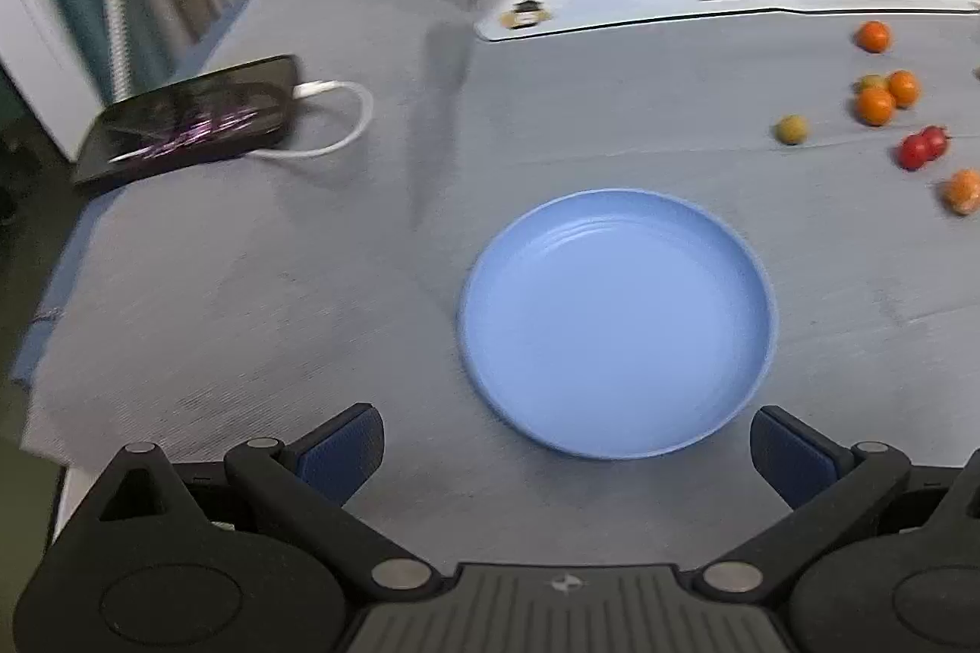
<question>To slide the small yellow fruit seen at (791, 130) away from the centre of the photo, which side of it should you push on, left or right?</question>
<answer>Left.</answer>
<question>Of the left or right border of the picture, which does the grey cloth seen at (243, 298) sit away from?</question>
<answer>Right.</answer>
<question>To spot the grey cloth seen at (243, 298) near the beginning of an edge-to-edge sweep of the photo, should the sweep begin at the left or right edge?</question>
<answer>Left.</answer>
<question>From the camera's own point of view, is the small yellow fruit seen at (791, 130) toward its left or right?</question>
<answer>Right.</answer>
